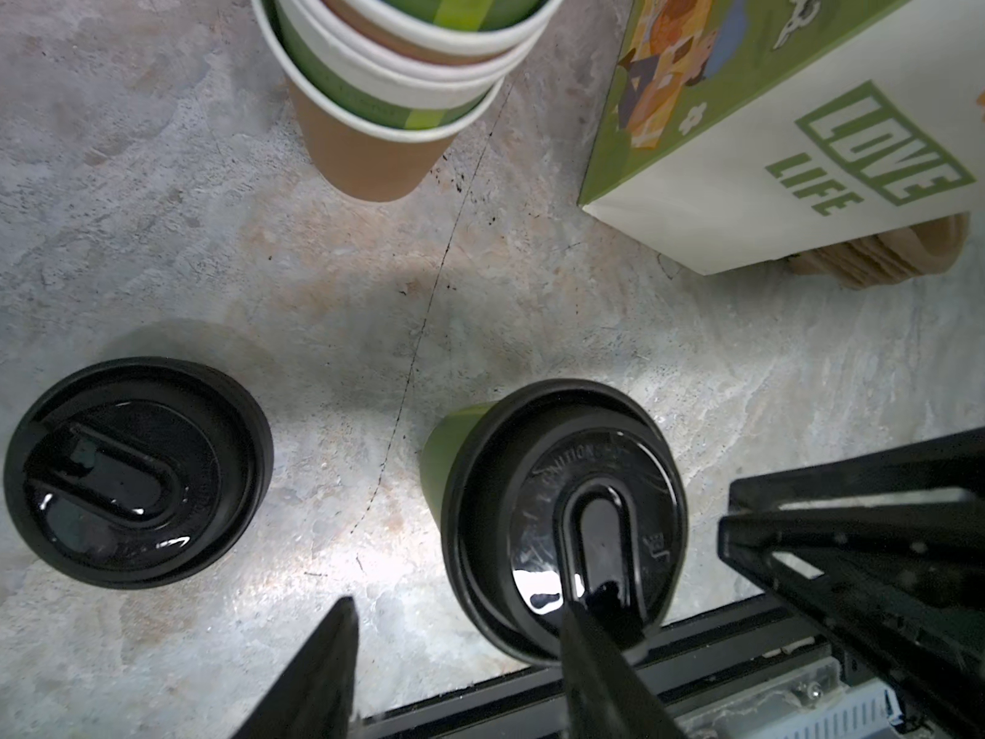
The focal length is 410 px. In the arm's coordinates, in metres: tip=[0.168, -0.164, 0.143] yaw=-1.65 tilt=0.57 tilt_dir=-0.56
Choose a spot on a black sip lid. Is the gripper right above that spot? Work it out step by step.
Black sip lid: at (567, 512)
Spot straight below the gripper: (380, 487)
Gap right in the picture: about 0.040 m
Gap up in the picture: about 0.015 m (measured in the arm's xy plane; from this camera angle, the point appears below the landing spot)
Picture right, in the arm's axes = (cos(yaw), sin(yaw)) = (cos(-1.65), sin(-1.65)) = (-0.079, -0.997)
Picture up, in the arm's axes = (-sin(yaw), cos(yaw)) = (0.997, -0.079)
Move = gap right * picture right + gap up * picture up = 0.040 * (-0.079, -0.997) + 0.015 * (0.997, -0.079) = (0.012, -0.041) m
Goal = tip + move = (0.168, -0.164) + (0.012, -0.041) = (0.180, -0.205) m
Distance to move = sqrt(0.012^2 + (-0.041)^2) = 0.043 m
Lined up (within 0.02 m)? 0.043 >= 0.02, so no
